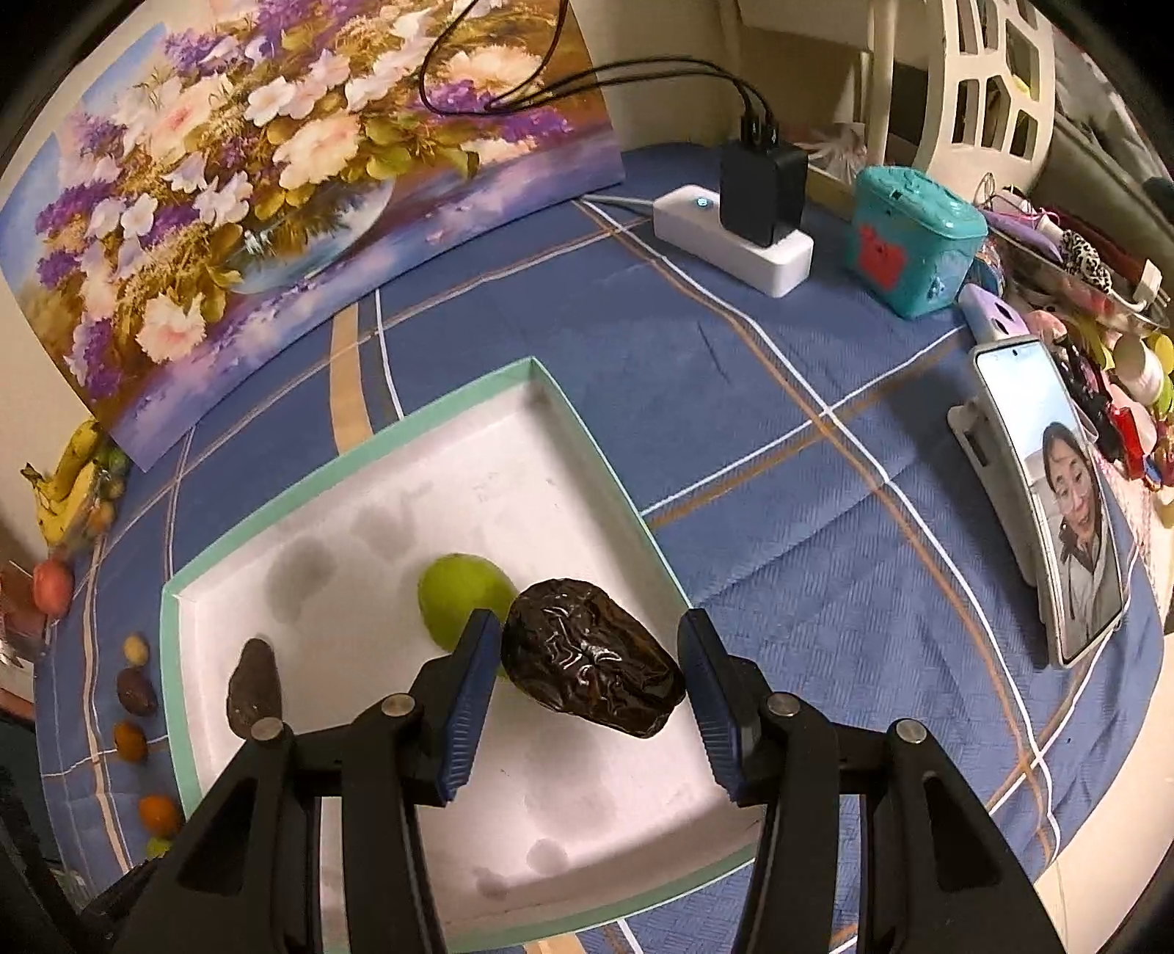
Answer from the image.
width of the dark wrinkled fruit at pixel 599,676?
About 3.3 cm.
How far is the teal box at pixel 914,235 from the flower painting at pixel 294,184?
My estimate is 43.7 cm.
